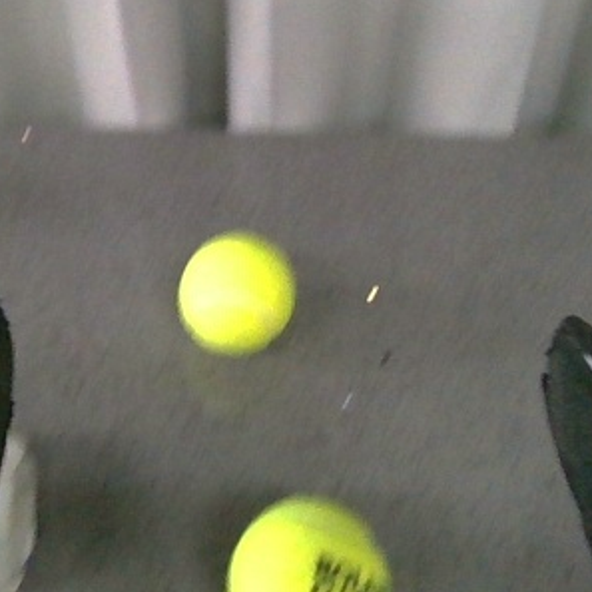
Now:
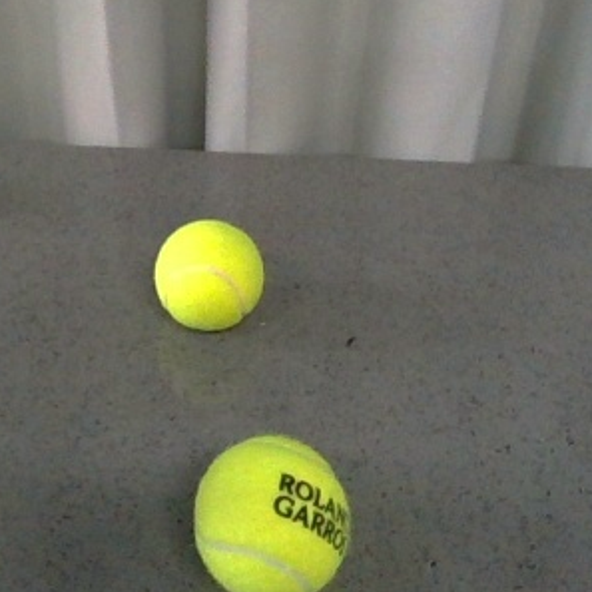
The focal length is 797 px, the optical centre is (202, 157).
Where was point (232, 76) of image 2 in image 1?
[254, 56]
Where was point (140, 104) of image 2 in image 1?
[158, 85]
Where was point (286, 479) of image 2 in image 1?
[322, 559]
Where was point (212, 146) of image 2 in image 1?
[235, 123]
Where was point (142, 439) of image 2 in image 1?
[172, 480]
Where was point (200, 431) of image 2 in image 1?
[232, 469]
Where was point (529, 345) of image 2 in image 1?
hidden
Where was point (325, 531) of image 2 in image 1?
out of view
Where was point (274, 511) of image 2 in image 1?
out of view
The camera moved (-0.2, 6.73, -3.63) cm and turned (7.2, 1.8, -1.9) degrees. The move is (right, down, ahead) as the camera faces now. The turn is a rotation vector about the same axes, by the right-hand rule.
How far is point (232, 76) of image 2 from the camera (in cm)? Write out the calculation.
In image 1: (254, 56)
Lens distortion: small
With the camera's turn undone = (254, 56) rotated by (-7.2, -1.8, 1.9) degrees = (230, 158)
Shift in y = 158 - 76 = 82 px
Pixels from centre = 158 - 157 = 1 px
Depth = (focal length * move down - pixels from centre * move ahead) / shift = (797 * 6.73 - 1 * (-3.63)) / 82 = (5363.81 - (-3.63)) / 82 = 5367.44 / 82 = 65.5 cm
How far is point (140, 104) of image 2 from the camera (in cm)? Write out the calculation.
In image 1: (158, 85)
Lens distortion: small
With the camera's turn undone = (158, 85) rotated by (-7.2, -1.8, 1.9) degrees = (134, 183)
Shift in y = 183 - 104 = 79 px
Pixels from centre = 183 - 157 = 26 px
Depth = (focal length * move down - pixels from centre * move ahead) / shift = (797 * 6.73 - 26 * (-3.63)) / 79 = (5363.81 - (-94.38)) / 79 = 5458.19 / 79 = 69.1 cm
